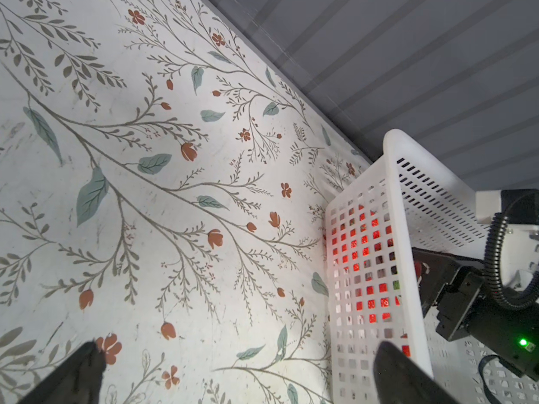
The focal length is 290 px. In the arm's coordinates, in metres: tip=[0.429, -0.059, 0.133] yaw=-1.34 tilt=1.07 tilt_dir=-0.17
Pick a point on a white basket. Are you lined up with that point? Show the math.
White basket: at (387, 223)
Going straight down, the gripper lands at: (127, 353)
Error right in the image ≈ 0.167 m
Error up in the image ≈ 0.087 m
Image right, in the arm's axes = (cos(yaw), sin(yaw)) = (cos(-1.34), sin(-1.34)) = (0.229, -0.973)
Image up, in the arm's axes = (-sin(yaw), cos(yaw)) = (0.973, 0.229)
Move = error right · image right + error up · image up = 0.167 · (0.229, -0.973) + 0.087 · (0.973, 0.229) = (0.123, -0.143) m
Goal = tip + move = (0.429, -0.059) + (0.123, -0.143) = (0.552, -0.202) m
Length of the move = √(0.123² + (-0.143)²) = 0.189 m
Lined up (within 0.02 m)? 0.189 ≥ 0.02, so no
